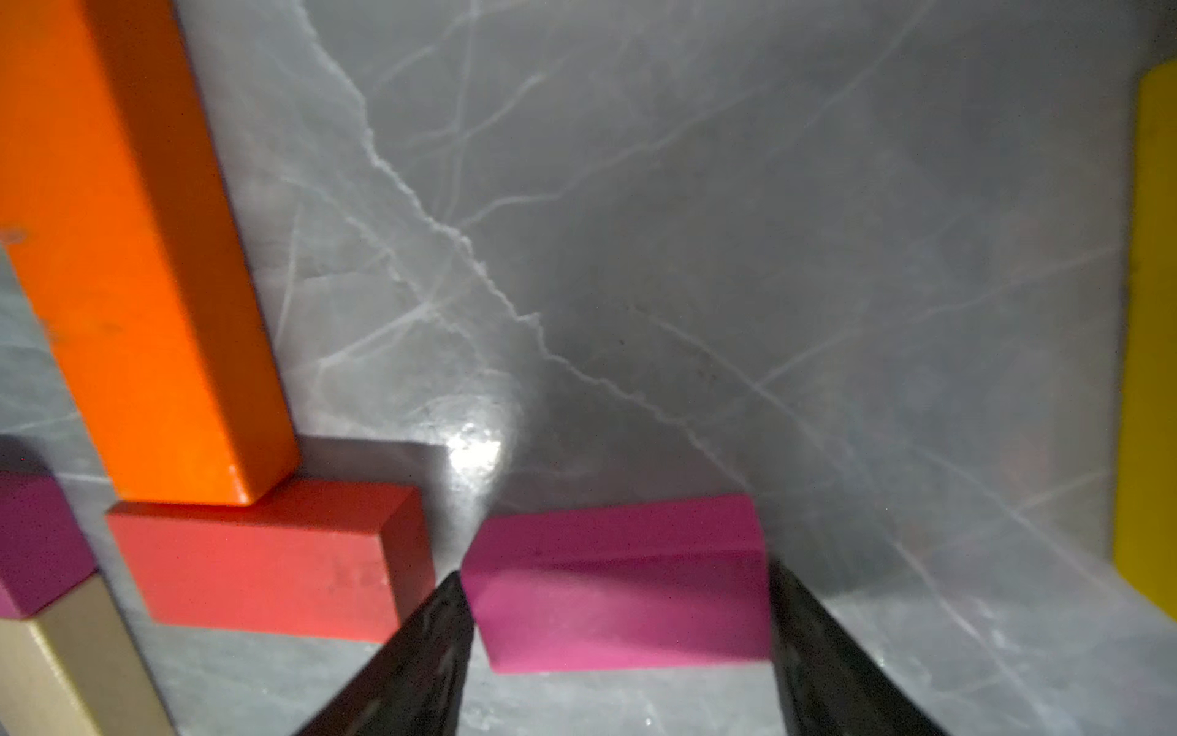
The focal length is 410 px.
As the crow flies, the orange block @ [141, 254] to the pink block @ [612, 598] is 0.100 m.
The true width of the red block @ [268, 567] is 0.031 m.
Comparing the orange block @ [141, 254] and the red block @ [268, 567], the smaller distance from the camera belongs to the orange block.
